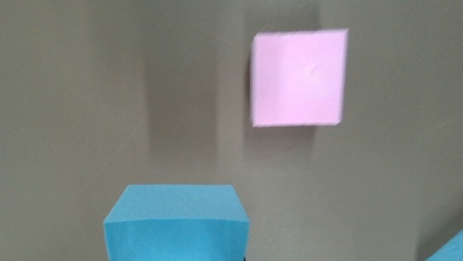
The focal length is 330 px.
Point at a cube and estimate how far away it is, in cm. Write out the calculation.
Position in the image: (297, 67)
Opposite edges: (299, 32), (299, 125)
Size in the image = 125 - 32 = 93 px
Actual size: about 6.2 cm
Distance from the camera = focal length * actual size / size in the image = 330 * 6.2 / 93 = 22.0 cm
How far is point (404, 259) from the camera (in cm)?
30.0
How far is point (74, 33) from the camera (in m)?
0.291
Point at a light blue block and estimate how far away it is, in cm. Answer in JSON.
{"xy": [176, 238], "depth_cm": 12.8}
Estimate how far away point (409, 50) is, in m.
0.265
